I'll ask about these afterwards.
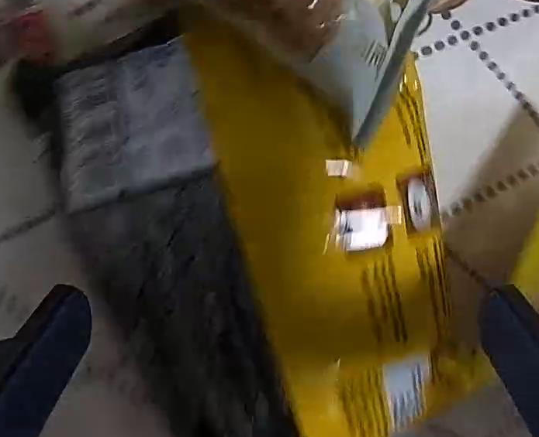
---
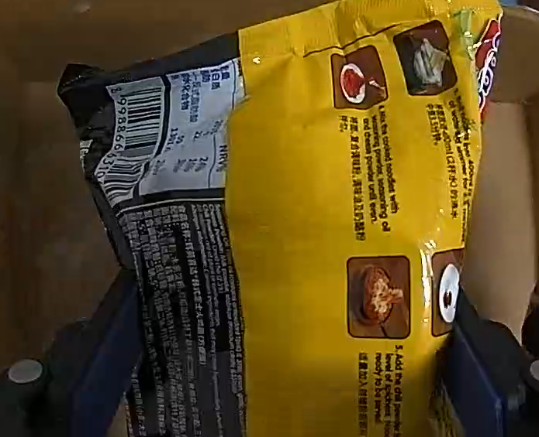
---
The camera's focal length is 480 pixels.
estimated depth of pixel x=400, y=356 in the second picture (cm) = 9
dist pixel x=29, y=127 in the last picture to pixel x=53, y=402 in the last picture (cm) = 20
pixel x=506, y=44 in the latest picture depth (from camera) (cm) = 21
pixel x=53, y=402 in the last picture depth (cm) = 7
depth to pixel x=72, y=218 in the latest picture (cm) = 23
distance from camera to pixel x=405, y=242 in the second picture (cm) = 9
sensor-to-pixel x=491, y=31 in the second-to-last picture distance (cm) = 15
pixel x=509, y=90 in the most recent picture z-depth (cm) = 26
